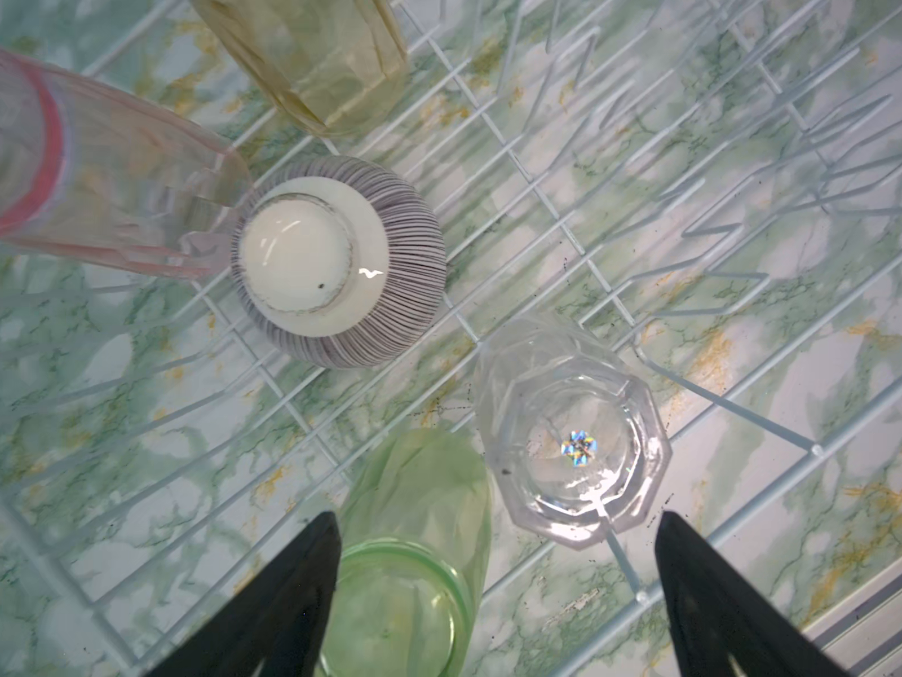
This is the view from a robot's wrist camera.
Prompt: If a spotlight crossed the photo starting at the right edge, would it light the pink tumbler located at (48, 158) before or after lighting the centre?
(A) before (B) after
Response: B

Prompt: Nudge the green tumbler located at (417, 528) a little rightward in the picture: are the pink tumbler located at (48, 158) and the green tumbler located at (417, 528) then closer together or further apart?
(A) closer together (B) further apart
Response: B

